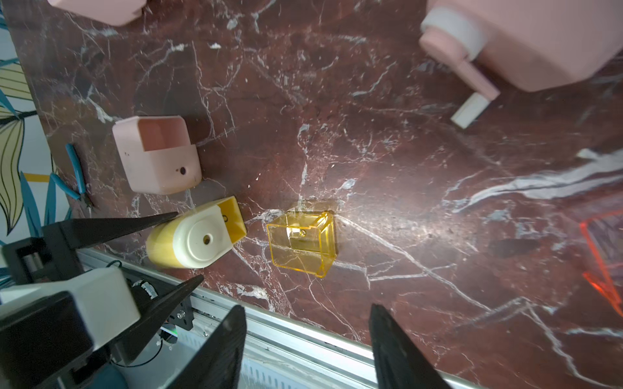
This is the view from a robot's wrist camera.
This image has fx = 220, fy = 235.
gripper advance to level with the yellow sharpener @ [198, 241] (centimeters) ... 10
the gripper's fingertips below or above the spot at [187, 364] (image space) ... above
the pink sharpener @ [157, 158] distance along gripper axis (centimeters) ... 15
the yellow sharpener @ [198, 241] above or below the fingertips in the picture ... above
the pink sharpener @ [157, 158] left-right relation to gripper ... left
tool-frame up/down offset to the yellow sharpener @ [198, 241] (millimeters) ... 39 down
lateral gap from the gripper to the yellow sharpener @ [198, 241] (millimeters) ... 99 left
